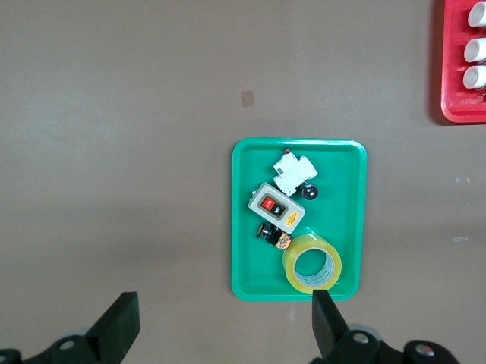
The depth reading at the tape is 23 in.
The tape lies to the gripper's right.
